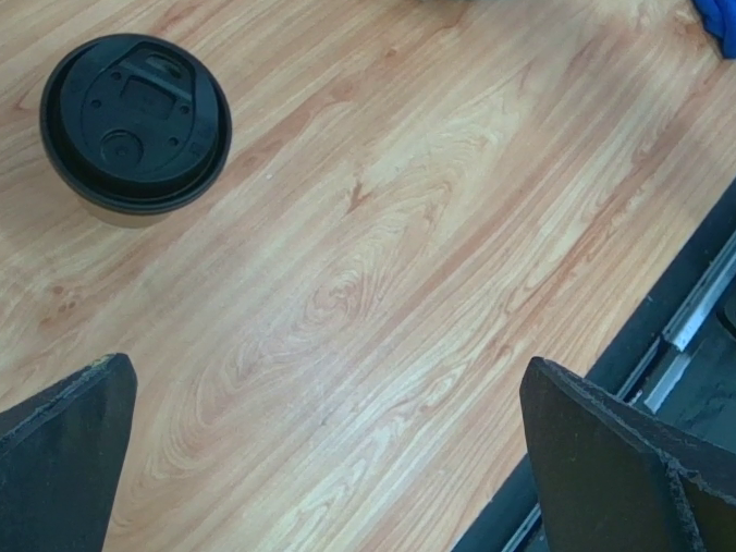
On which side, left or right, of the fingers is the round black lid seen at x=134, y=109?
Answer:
left
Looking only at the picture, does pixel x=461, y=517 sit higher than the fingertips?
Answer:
no
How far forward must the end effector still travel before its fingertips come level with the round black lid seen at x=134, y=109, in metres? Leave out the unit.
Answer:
0.190
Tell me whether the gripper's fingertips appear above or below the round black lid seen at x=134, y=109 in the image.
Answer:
below
